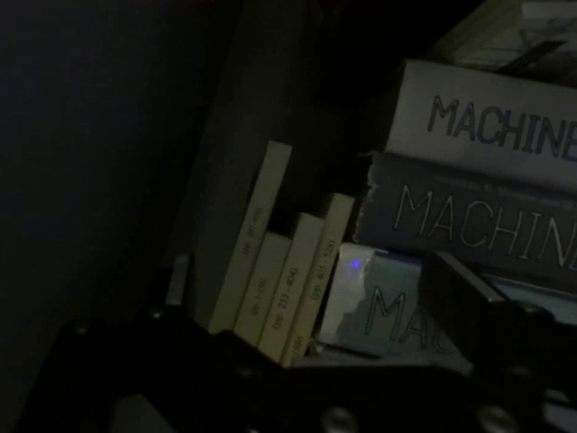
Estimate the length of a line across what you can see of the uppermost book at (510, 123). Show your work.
Real size: about 4.0 cm
Edges: (501, 177), (519, 79)
Apparent size = sqrt((519 - 501)^2 + (177 - 79)^2) = 100 px
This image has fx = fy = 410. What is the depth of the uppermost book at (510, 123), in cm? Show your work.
Depth = focal length * real size / apparent size = 410 * 4.0 / 100 = 16.4 cm
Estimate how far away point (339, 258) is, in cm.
16.3
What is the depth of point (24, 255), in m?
0.123
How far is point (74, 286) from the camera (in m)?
0.168
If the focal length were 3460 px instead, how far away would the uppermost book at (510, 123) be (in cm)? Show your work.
Depth = focal length * real size / apparent size = 3460 * 4.0 / 100 = 138.4 cm
